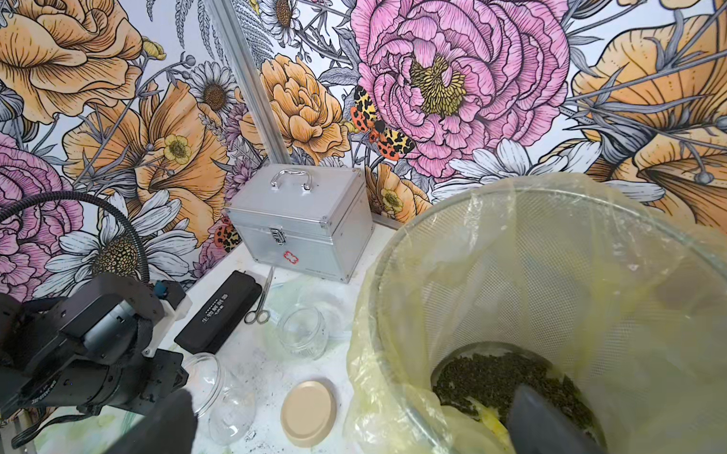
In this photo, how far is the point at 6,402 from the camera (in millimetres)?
267

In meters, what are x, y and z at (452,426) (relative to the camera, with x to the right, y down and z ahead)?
(0.055, 0.117, 0.207)

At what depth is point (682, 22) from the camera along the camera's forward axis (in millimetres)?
330

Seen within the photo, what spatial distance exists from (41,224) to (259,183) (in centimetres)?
37.3

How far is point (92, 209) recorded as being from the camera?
0.581 metres

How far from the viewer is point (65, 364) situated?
0.290m

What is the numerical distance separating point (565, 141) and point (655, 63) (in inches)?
4.78

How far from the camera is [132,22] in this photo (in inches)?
21.83

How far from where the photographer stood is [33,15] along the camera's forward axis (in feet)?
1.514

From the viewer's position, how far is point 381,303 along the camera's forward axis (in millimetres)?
285

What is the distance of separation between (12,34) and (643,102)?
859mm

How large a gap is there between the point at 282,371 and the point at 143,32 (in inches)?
24.57

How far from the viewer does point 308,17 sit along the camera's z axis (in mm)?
575

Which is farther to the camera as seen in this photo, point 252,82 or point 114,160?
point 252,82

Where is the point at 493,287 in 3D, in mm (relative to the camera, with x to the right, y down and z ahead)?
(171, 74, 434)

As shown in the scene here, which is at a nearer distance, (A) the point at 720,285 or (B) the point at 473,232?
(A) the point at 720,285

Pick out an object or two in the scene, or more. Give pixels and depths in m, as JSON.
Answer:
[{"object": "yellow bag", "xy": [373, 414], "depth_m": 0.220}]

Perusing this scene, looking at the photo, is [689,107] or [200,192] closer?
[689,107]
